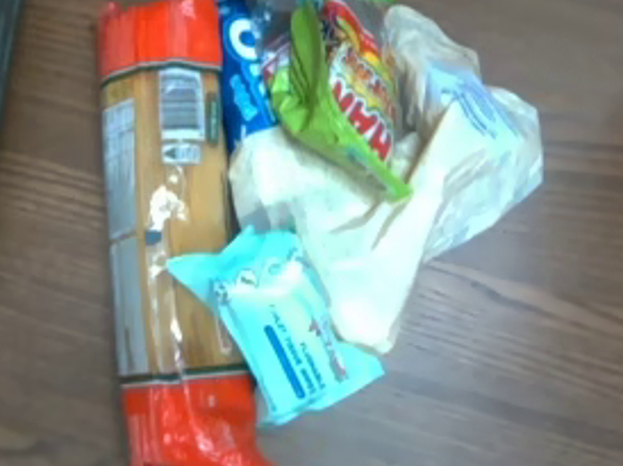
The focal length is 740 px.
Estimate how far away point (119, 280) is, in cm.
42.3
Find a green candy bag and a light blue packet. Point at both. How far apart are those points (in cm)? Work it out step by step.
Green candy bag: at (339, 73), depth: about 39.8 cm
Light blue packet: at (278, 323), depth: about 39.8 cm
Difference in the image plane: about 13.8 cm
Depth difference = 39.8 - 39.8 = 0.0 cm
Total distance = sqrt(difference in the image plane^2 + depth difference^2) = sqrt(13.8^2 + 0.0^2) = 13.8 cm
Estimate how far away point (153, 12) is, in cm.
45.4
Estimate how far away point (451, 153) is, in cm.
42.3
